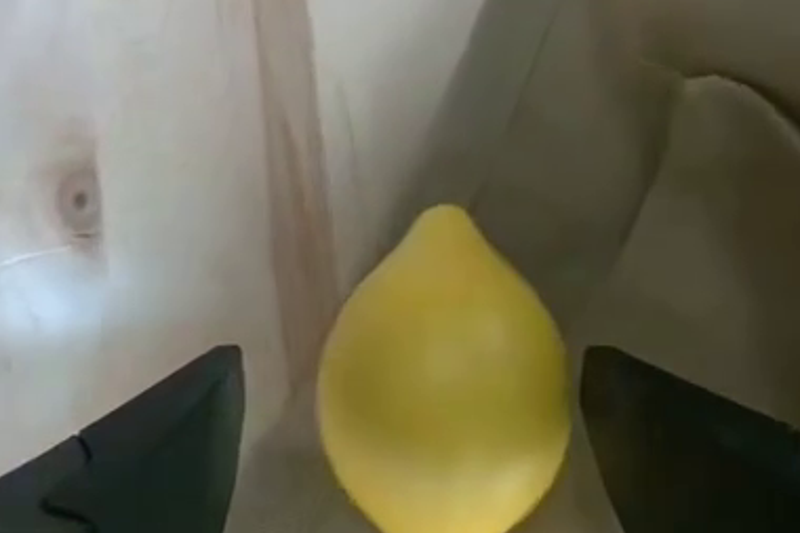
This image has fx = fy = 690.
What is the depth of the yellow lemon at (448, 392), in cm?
11.6
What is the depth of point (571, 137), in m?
0.14
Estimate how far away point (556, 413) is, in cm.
11.1
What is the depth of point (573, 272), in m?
0.14
